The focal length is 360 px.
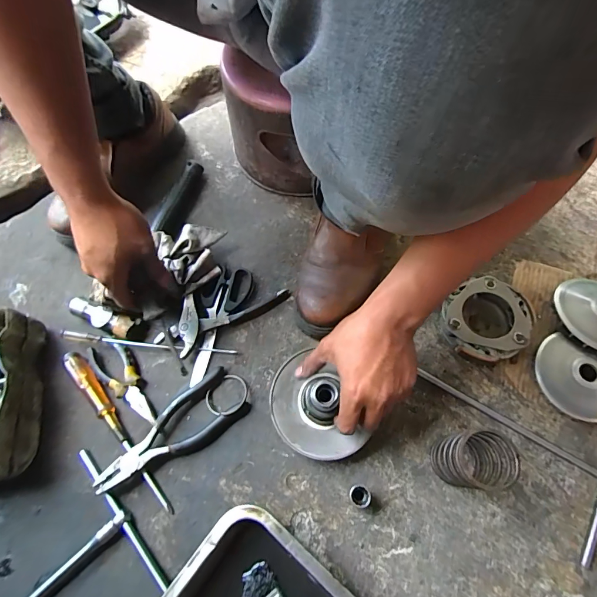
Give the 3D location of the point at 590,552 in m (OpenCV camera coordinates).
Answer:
(0.321, 0.279, 0.399)

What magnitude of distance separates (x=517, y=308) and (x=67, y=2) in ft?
1.889

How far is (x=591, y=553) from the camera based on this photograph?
399 mm

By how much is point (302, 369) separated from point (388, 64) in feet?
1.186

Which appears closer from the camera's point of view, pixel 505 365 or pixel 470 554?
pixel 470 554

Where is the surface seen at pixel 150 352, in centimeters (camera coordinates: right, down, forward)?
(-21.1, 7.7, 52.0)

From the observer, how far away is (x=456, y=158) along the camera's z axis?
0.118m

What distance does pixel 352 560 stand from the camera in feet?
1.356

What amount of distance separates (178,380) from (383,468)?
29.1 cm

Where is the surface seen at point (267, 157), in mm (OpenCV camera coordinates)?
(-47, -210, 543)

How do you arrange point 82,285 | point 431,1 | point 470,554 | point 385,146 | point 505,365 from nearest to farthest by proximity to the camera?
point 431,1 → point 385,146 → point 470,554 → point 505,365 → point 82,285

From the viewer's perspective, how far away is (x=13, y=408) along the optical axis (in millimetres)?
444

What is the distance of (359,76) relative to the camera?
0.368 feet

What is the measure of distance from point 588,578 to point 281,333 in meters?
0.439

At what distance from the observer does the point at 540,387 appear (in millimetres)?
454

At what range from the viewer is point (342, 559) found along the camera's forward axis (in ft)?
1.359

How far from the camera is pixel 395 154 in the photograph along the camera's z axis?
126 mm

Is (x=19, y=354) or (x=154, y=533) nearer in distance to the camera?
(x=154, y=533)

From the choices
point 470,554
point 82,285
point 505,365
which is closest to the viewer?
point 470,554

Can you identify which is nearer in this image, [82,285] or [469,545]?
[469,545]

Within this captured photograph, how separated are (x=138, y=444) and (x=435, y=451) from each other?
14.61 inches

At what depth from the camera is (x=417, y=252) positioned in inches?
14.03

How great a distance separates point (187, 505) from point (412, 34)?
50.4 cm
